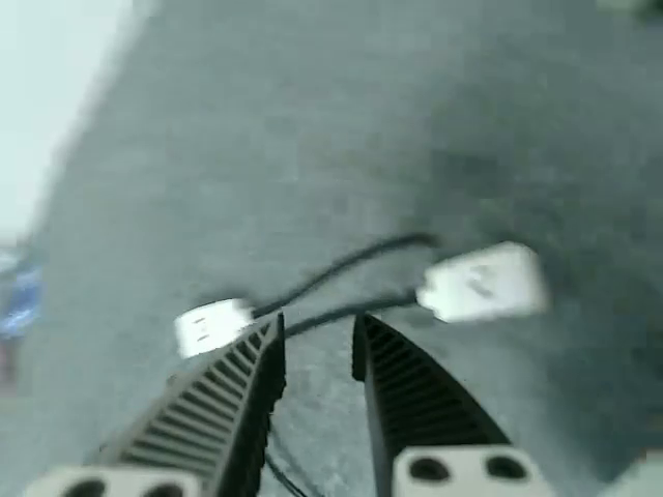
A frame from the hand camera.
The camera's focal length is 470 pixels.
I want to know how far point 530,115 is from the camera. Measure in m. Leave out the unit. 0.238
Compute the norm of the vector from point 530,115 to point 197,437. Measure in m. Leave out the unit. 0.223
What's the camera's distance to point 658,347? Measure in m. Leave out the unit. 0.205
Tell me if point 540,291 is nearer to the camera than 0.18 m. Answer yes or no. no
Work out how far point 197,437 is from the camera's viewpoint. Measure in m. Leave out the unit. 0.083
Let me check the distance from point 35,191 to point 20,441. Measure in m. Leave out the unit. 0.240
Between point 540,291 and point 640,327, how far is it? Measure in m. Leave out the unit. 0.043
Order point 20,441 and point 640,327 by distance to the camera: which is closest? point 640,327
